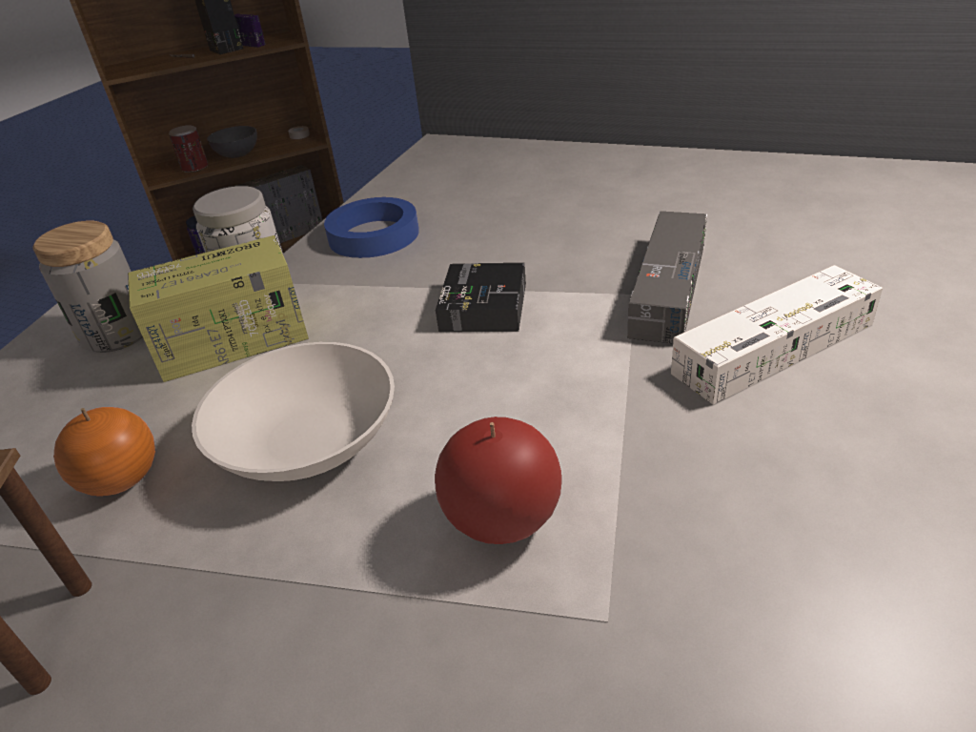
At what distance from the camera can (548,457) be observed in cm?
44.1

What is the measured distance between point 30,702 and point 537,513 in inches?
12.00

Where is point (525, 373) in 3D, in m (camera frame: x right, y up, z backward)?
(0.031, -0.006, -0.607)

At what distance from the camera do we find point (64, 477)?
1.653ft

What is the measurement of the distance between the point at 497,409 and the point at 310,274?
1.026 feet

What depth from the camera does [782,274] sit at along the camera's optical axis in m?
0.696

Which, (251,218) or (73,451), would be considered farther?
(251,218)

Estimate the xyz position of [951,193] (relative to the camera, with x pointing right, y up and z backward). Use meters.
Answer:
(0.509, 0.190, -0.797)

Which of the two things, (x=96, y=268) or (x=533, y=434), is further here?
(x=96, y=268)

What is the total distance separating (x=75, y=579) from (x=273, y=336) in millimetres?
267

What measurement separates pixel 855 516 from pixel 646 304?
23.0cm

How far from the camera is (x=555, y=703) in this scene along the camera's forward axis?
1.250ft

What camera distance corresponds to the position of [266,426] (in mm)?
574

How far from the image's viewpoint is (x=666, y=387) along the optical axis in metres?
0.577

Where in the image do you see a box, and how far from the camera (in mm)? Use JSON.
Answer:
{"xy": [773, 333], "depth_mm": 559}

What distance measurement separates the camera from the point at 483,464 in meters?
0.426

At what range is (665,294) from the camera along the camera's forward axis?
614 millimetres

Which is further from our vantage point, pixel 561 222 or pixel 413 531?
pixel 561 222
